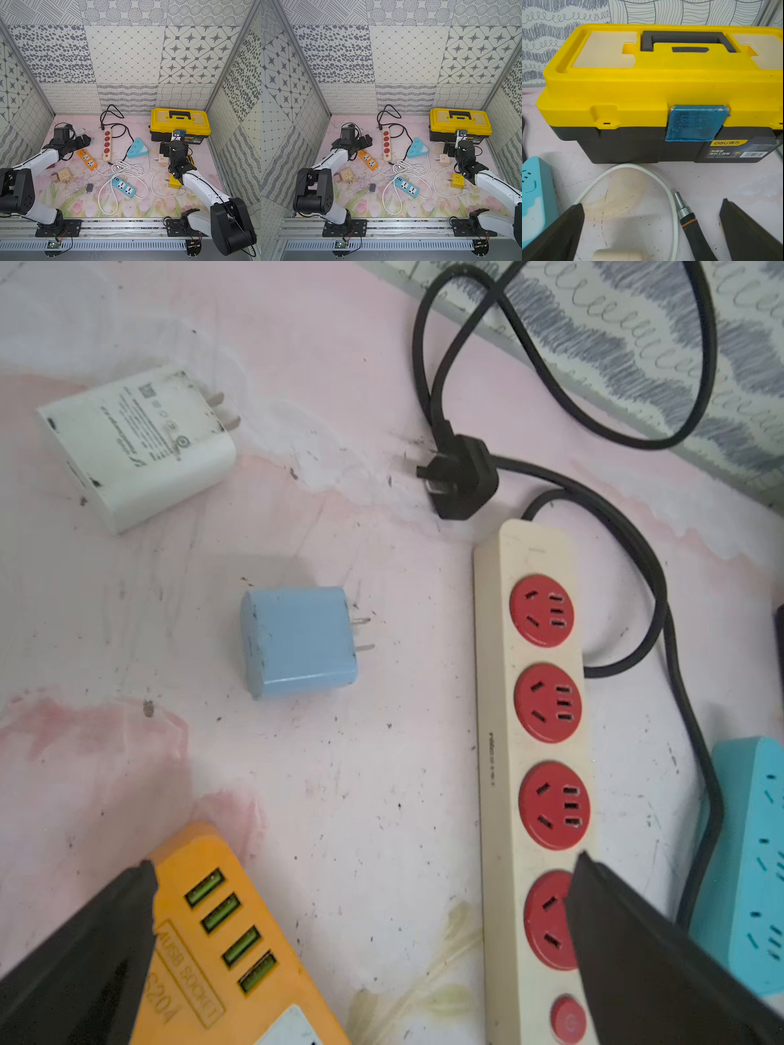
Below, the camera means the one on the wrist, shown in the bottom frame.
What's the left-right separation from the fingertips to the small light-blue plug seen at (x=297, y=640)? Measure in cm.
2.7 left
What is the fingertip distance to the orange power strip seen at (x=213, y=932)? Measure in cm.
7.1
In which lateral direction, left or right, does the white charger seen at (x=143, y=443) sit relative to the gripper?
left
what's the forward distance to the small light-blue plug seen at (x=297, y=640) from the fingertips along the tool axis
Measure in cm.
9.4
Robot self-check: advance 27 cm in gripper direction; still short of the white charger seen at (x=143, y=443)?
No.
